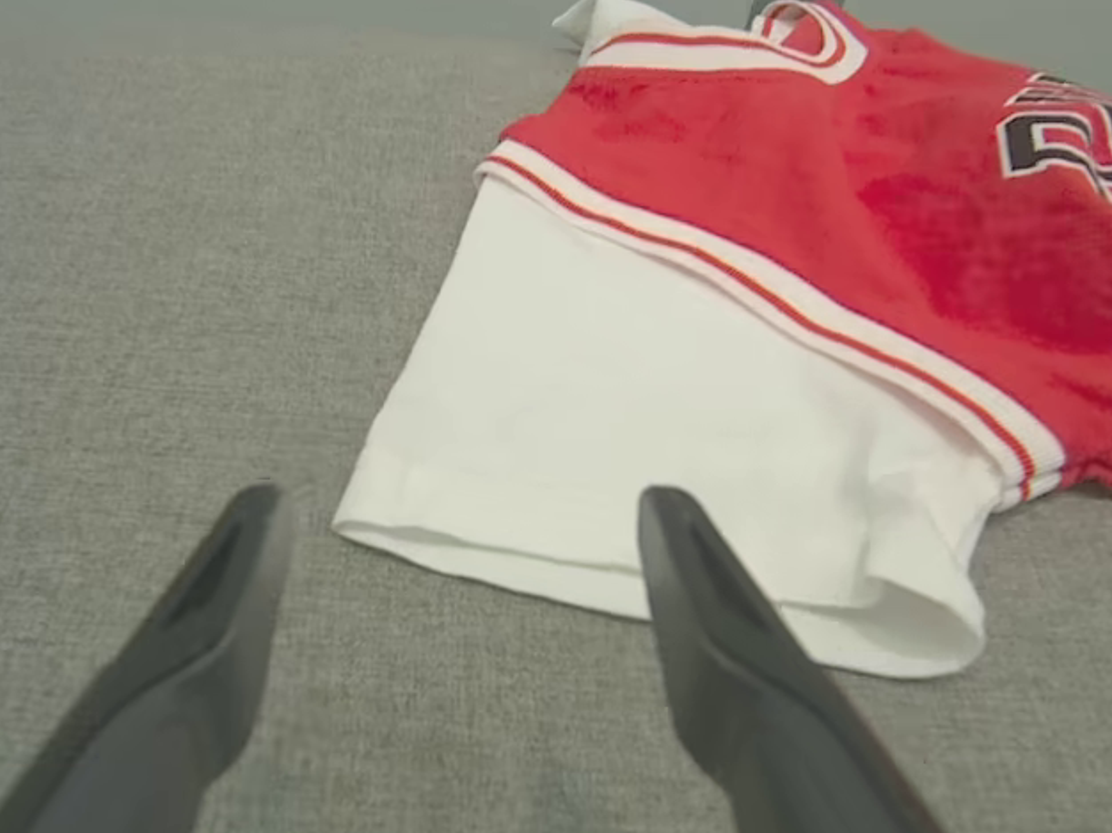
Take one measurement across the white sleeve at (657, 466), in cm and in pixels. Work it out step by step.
Real size ≈ 12.3 cm
Endpoints: (412, 355), (981, 613)
Apparent size = √((981 − 412)² + (613 − 355)²) = 625 px
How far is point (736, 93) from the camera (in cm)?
26.7
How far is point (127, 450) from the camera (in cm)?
17.8
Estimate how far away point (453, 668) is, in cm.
15.4
